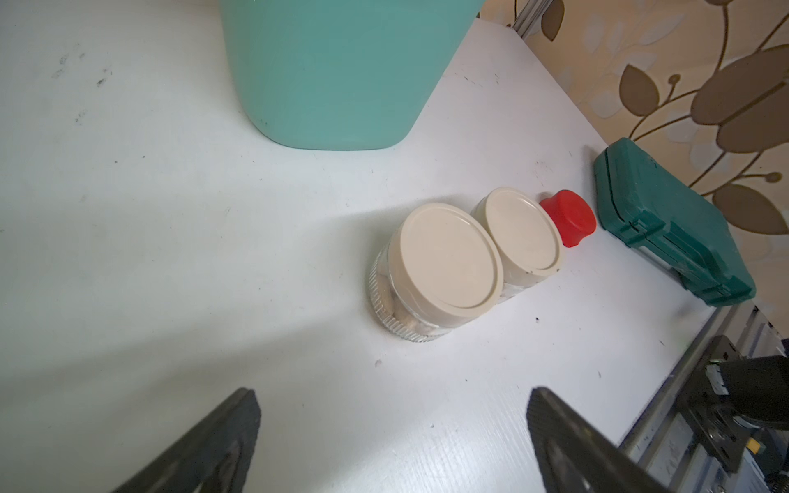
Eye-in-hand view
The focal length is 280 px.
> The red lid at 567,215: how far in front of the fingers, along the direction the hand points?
Still 0.259 m.
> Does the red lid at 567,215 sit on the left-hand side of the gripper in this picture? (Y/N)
N
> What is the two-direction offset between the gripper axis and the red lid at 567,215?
You'd move 0.217 m to the right and 0.034 m down.
